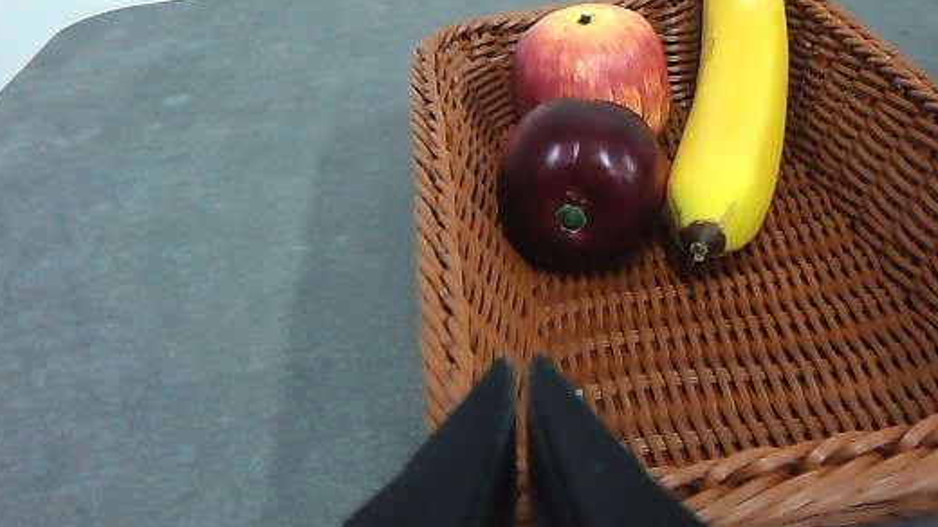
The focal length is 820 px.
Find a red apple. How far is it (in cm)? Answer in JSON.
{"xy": [590, 62], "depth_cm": 33.6}
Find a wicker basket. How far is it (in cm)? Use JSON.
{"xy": [834, 365], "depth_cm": 27.0}
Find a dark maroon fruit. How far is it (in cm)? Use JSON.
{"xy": [583, 181], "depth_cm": 29.1}
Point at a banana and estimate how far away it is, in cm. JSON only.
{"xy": [733, 78], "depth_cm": 33.6}
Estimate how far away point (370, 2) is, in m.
0.637
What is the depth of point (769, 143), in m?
0.316
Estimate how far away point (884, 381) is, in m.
0.262
